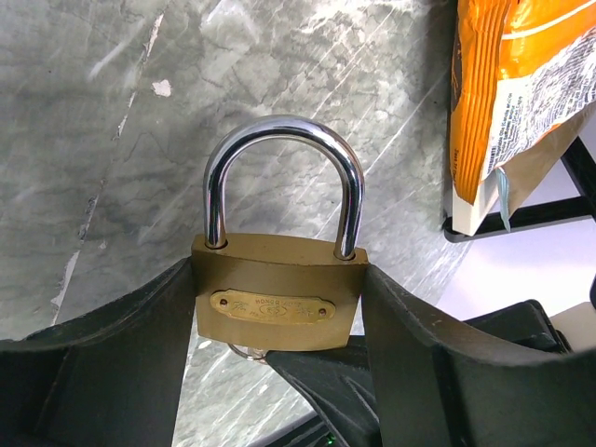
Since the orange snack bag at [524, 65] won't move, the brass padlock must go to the right in the image to meet it.
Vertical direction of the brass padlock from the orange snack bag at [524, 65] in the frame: down
